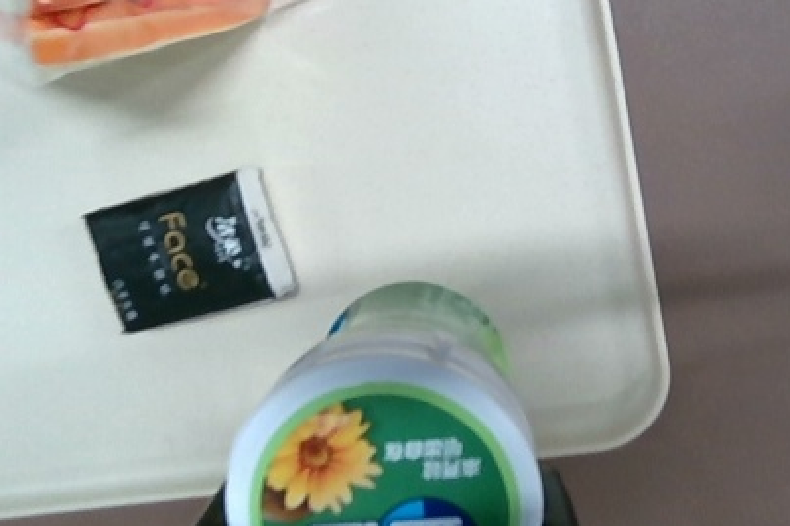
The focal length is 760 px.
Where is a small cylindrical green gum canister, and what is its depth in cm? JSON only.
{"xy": [385, 503], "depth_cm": 12.5}
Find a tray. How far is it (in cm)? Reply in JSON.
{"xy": [428, 113], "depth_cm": 30.9}
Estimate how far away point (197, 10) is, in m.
0.27
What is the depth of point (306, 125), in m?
0.32
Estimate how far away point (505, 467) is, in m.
0.12
